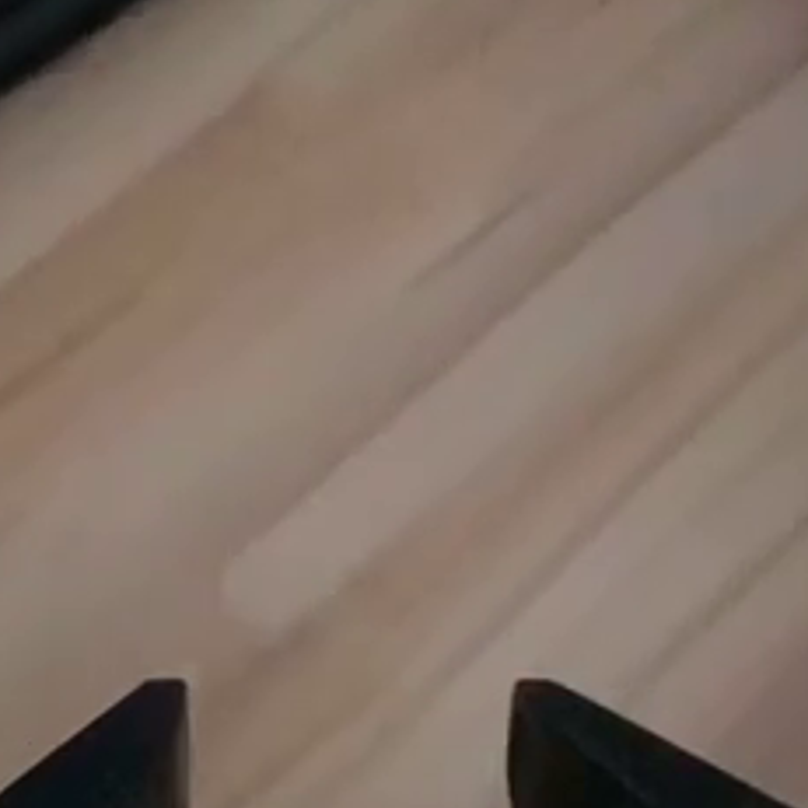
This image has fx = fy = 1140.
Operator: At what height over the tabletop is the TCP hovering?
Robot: 16.5 centimetres
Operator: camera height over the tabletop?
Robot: 27.5 centimetres
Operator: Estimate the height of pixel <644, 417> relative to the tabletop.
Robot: 0.0 centimetres
